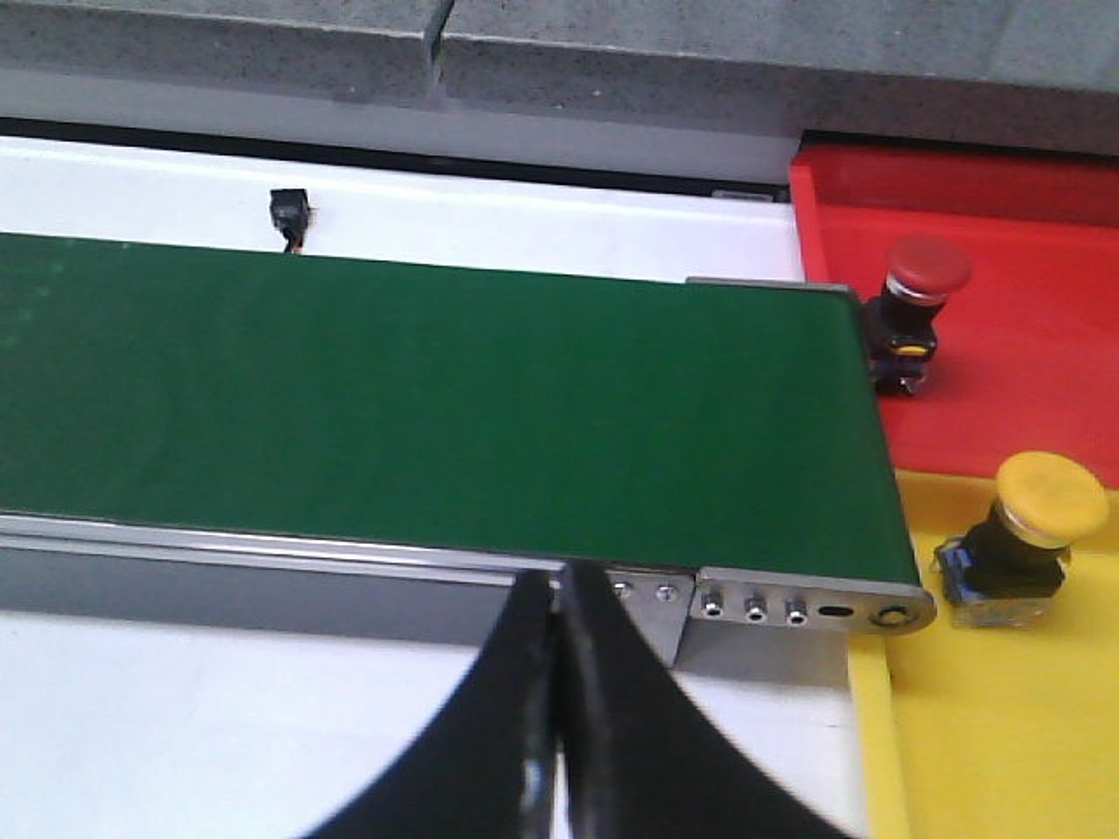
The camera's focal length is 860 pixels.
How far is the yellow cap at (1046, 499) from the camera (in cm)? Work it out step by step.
True span ≈ 3.6 cm
Edge pixels: (999, 499), (1105, 499)
Apparent span = 1105 − 999 = 106 px
Depth = focal length × true span / apparent span = 860 × 3.6 / 106 = 29.2 cm
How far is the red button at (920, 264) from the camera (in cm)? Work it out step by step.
True span ≈ 3.5 cm
Edge pixels: (889, 264), (969, 264)
Apparent span = 969 − 889 = 80 px
Depth = focal length × true span / apparent span = 860 × 3.5 / 80 = 37.6 cm
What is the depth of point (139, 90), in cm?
54.2
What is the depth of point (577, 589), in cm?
10.4
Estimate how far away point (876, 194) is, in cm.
54.1
